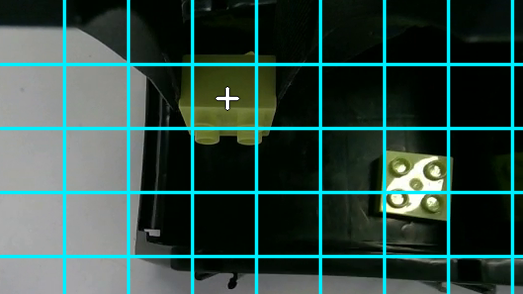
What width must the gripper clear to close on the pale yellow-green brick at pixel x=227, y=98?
About 1.2 inches
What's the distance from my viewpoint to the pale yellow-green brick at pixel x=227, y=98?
About 4.9 inches
